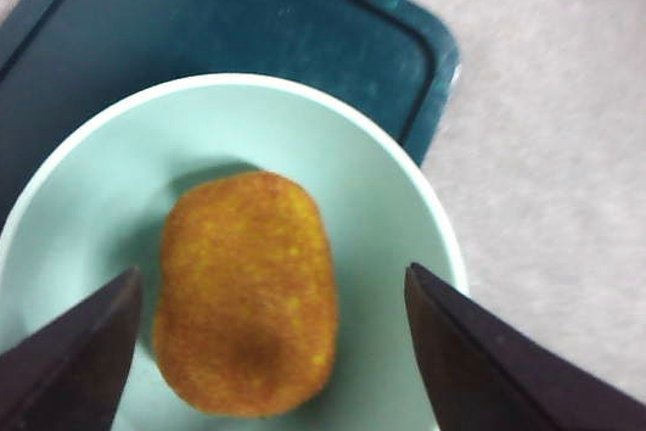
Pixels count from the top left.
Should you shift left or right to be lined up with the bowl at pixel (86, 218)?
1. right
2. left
2
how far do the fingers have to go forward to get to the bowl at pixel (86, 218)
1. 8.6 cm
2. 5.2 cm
2
